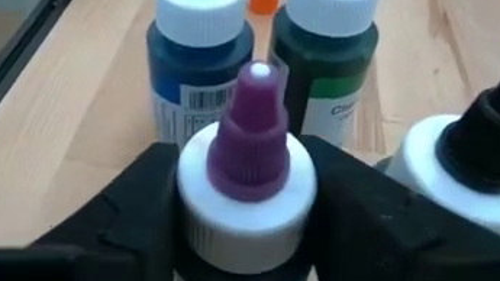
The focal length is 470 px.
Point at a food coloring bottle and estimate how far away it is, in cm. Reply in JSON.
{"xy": [247, 174], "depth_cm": 8.1}
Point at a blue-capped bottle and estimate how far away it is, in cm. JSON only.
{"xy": [199, 34], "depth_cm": 13.7}
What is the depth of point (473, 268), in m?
0.05
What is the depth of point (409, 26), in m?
0.28
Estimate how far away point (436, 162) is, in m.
0.09
